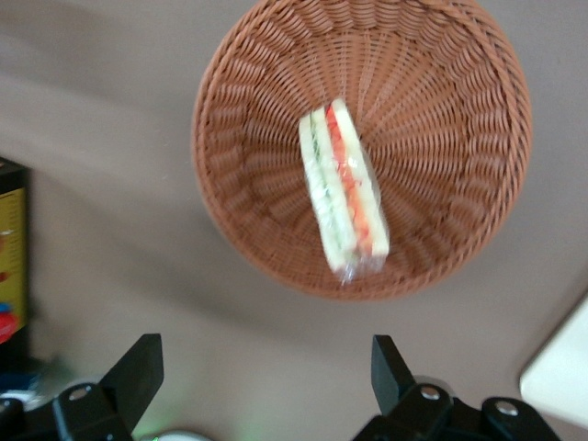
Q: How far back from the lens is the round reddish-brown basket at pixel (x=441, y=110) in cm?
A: ~32.6 cm.
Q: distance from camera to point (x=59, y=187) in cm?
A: ~43.8 cm.
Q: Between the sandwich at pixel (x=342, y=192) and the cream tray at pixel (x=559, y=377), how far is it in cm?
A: ~37.3 cm.
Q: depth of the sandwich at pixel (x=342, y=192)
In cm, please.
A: ~28.9 cm.
